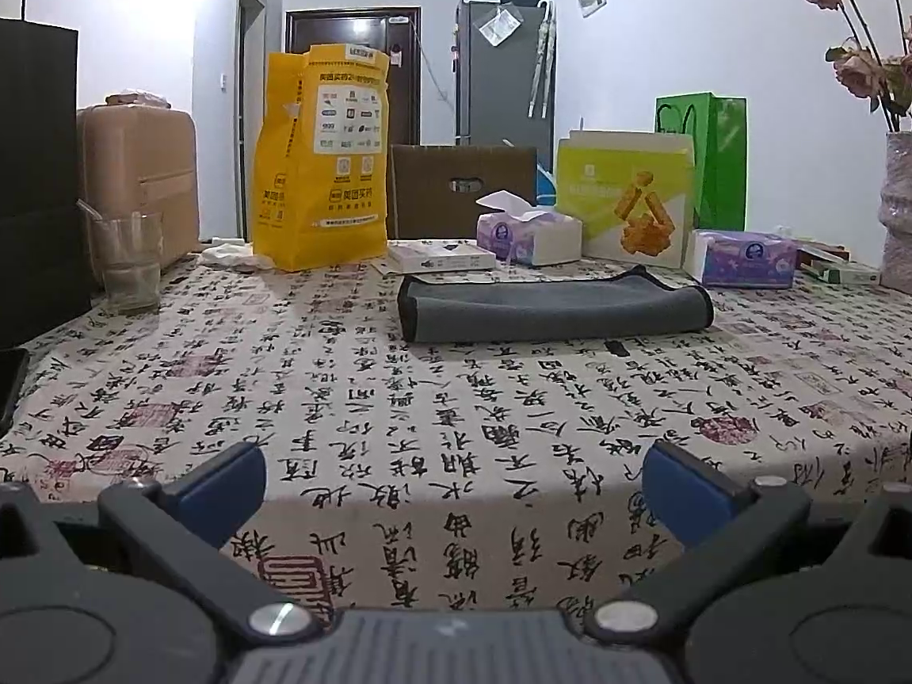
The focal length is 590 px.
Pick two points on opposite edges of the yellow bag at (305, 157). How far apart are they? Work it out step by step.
Real span ≈ 18.5 cm
Endpoints: (256, 157), (386, 158)
Span in the image = √((386 − 256)² + (158 − 157)²) = 130 px
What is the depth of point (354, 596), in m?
0.278
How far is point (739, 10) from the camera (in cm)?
128.0
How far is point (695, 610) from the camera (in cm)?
6.0
